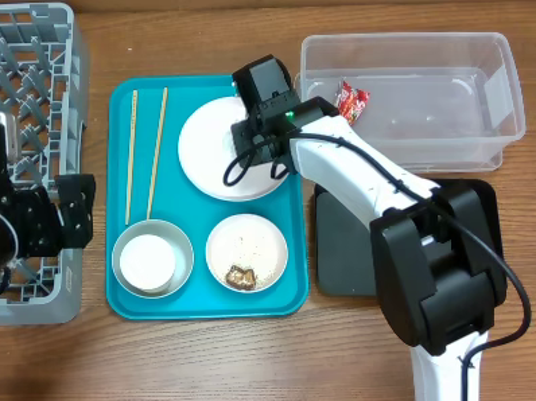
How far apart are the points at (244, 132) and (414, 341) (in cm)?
41.6
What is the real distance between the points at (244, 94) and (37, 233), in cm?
35.0
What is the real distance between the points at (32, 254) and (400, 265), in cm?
31.9
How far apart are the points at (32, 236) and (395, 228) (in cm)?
31.0
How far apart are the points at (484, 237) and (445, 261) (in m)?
0.040
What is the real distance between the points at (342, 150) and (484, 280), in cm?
18.0
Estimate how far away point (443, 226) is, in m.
0.557
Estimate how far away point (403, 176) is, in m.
0.561
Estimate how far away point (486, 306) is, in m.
0.535
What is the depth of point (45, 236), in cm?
54.0
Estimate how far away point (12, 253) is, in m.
0.524
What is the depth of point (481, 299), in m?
0.530
